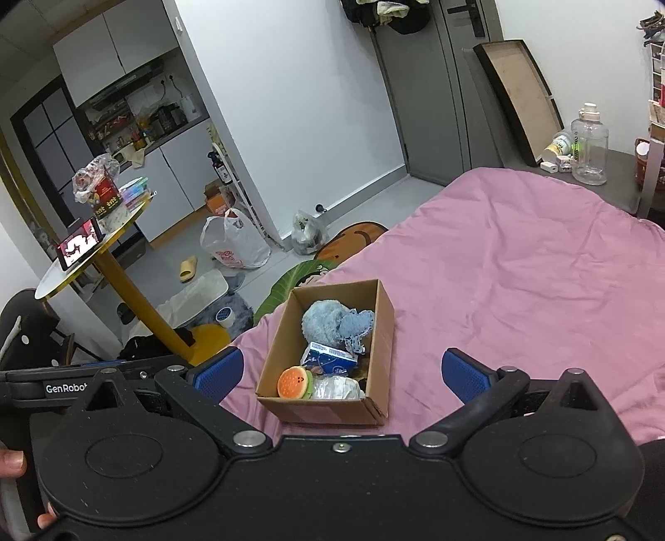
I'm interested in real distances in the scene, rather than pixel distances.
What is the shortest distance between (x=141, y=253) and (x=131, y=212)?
6.545 feet

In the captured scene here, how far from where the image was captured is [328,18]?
113.4 centimetres

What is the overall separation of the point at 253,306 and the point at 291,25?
4.361 feet

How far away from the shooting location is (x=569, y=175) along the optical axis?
0.679 m

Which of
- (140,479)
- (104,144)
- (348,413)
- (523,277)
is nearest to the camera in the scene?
(140,479)

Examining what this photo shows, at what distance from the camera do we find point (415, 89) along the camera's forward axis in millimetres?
1369

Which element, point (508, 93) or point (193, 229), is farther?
point (193, 229)

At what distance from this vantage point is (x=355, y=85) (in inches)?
55.41

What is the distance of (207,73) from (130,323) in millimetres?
1482

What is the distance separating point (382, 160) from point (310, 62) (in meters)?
0.717

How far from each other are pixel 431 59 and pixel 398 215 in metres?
0.820

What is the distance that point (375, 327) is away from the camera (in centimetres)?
39.0

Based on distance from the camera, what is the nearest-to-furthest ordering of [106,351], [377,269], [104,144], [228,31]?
[377,269] < [228,31] < [106,351] < [104,144]

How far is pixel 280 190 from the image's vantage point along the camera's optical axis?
1.459m

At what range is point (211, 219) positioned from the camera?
143.1 centimetres

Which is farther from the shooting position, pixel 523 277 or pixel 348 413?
pixel 523 277

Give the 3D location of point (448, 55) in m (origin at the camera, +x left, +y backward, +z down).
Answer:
(-0.472, -1.063, -0.971)

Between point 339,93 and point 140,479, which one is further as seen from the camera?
point 339,93

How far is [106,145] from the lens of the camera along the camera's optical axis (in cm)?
192.4

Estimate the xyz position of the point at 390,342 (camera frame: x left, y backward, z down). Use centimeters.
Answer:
(-7.0, -44.1, 9.9)

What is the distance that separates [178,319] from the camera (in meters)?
1.424

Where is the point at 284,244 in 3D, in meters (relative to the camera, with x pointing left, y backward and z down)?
(0.296, -1.583, -0.155)

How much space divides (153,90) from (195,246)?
1559 millimetres
